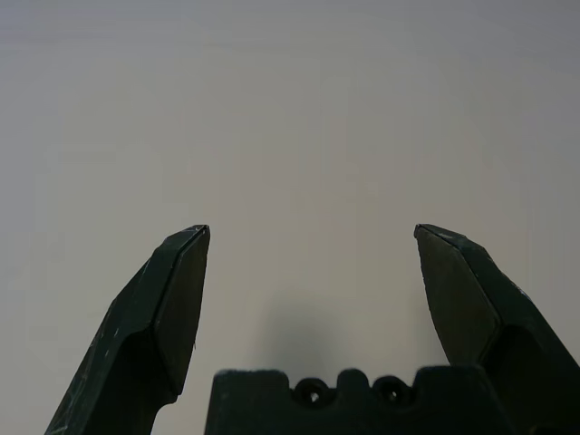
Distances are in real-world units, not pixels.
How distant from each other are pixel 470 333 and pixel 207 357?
0.13 metres

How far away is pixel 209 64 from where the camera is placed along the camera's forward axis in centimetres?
42.4

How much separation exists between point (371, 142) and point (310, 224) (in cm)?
10.4

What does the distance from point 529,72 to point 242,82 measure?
296 millimetres

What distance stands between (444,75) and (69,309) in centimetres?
38.6

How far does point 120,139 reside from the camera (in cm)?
32.1

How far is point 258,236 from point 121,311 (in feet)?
0.49

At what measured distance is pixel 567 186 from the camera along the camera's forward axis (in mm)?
240

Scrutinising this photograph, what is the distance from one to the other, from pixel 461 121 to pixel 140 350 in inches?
12.28

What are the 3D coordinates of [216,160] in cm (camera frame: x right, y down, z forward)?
(-5.5, -4.5, 28.8)

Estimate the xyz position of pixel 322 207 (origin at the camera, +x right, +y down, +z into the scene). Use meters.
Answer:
(0.025, -0.006, 0.241)

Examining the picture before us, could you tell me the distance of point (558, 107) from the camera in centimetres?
31.1

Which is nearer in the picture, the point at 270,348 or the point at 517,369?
the point at 517,369

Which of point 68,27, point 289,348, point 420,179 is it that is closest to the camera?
point 289,348

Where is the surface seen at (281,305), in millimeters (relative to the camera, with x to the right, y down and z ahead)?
(-2, 47, 191)

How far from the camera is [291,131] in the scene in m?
0.31

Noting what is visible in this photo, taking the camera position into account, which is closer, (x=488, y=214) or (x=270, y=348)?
(x=270, y=348)

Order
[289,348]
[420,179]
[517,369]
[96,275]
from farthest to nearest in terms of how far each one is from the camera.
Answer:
[420,179]
[96,275]
[289,348]
[517,369]

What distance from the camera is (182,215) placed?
0.25 m

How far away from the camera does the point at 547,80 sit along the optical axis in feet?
1.14

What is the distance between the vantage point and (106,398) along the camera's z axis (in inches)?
2.55

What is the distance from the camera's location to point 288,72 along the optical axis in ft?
1.28

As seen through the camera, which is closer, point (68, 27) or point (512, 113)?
point (512, 113)
